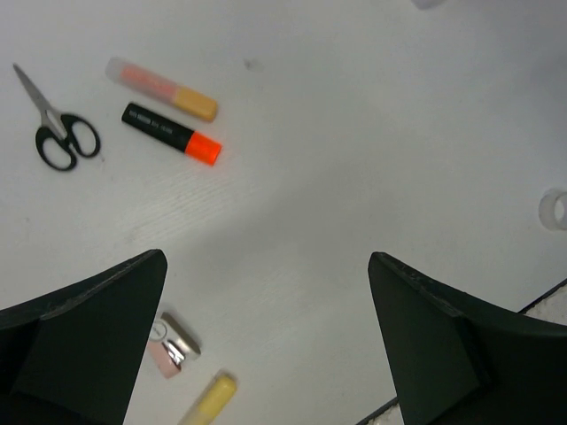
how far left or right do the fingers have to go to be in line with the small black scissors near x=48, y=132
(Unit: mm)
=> Left 233 mm.
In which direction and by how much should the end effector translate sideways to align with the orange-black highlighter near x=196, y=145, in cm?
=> Left 8.5 cm.
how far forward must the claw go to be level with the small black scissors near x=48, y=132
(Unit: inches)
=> 8.1 in.
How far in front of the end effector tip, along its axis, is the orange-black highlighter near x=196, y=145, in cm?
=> 21.0 cm.
